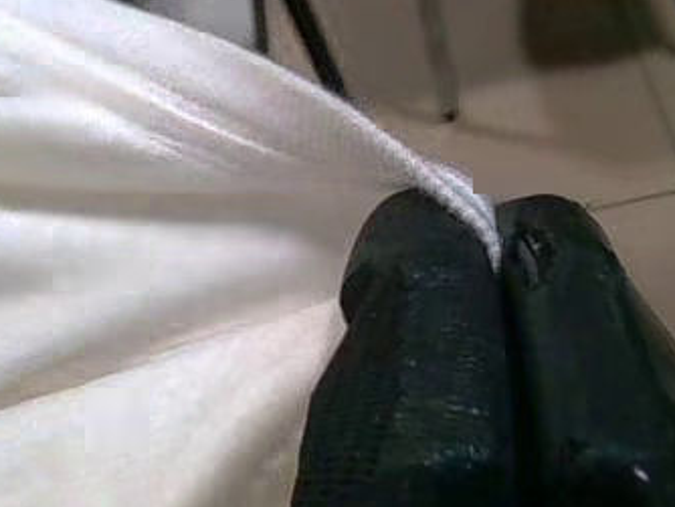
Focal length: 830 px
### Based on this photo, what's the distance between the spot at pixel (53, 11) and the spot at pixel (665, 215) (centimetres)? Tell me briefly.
Around 88.9 centimetres, point to point.

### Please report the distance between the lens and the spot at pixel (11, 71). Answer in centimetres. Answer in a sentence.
That's 12.5 centimetres.

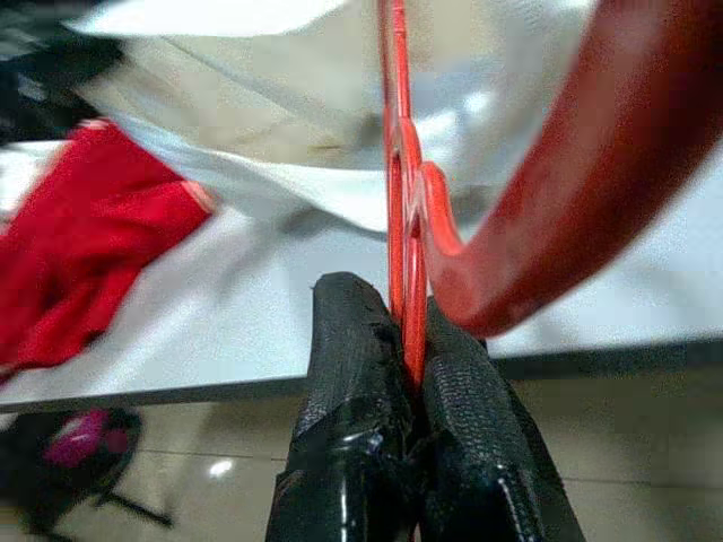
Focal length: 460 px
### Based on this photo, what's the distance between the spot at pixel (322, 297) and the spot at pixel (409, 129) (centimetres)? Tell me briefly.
Around 4.7 centimetres, point to point.

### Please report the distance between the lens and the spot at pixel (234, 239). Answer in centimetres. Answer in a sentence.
That's 39.6 centimetres.

